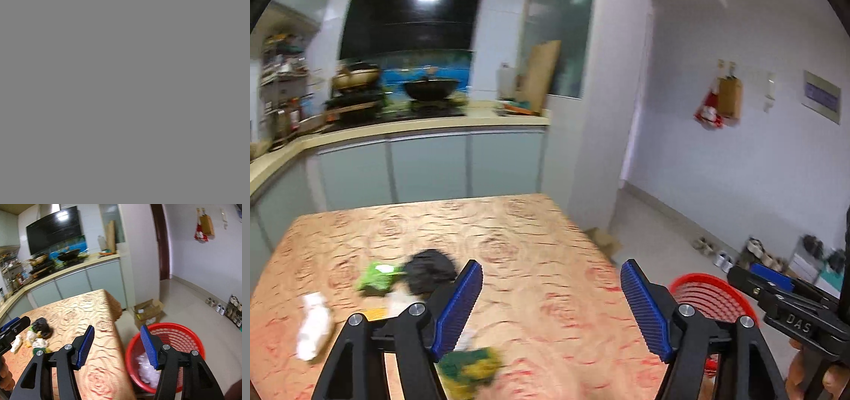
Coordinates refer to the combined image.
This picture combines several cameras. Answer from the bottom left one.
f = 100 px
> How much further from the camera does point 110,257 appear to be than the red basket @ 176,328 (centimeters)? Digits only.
75.4
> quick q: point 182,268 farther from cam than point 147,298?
Yes
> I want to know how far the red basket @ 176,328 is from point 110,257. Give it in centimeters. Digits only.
97.7
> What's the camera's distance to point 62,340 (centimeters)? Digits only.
27.3
